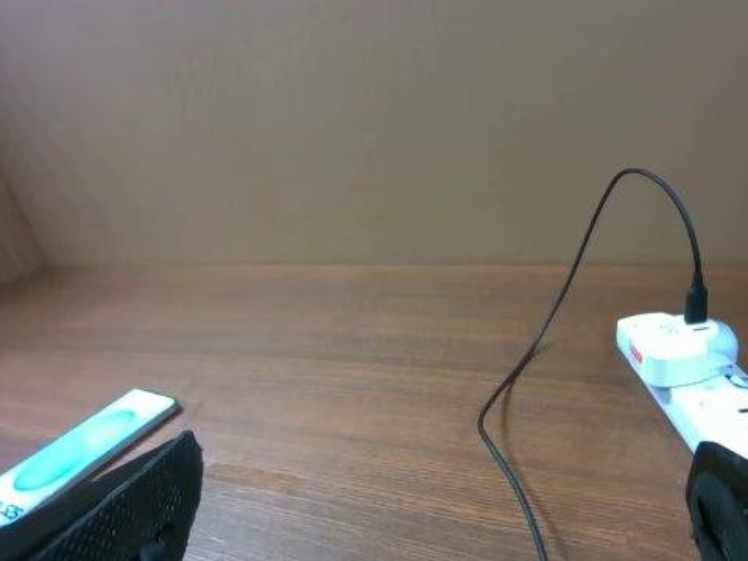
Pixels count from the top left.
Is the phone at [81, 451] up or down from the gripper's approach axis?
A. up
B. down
B
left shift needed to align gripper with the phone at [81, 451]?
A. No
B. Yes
B
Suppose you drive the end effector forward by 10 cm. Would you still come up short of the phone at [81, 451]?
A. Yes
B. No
A
